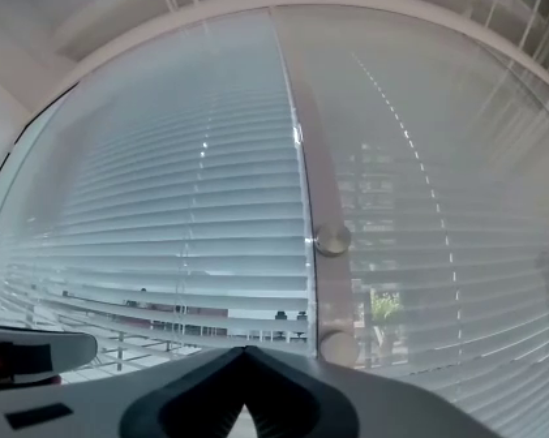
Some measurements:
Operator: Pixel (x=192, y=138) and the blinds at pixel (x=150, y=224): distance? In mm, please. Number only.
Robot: 177
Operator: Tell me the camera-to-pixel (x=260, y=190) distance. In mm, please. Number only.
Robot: 272
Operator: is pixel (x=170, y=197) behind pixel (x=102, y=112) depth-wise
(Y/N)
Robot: N
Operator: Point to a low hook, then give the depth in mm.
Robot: not visible
